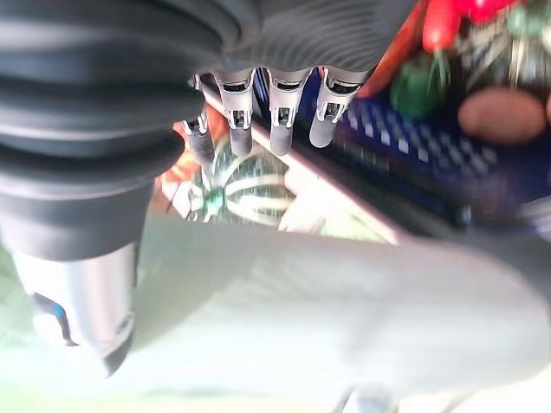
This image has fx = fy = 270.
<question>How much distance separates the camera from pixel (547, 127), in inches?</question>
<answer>14.3 in.</answer>
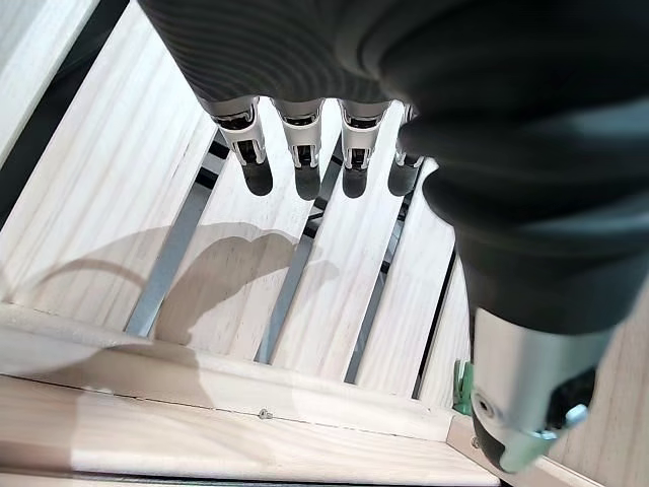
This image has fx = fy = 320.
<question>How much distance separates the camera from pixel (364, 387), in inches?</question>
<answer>10.1 in.</answer>
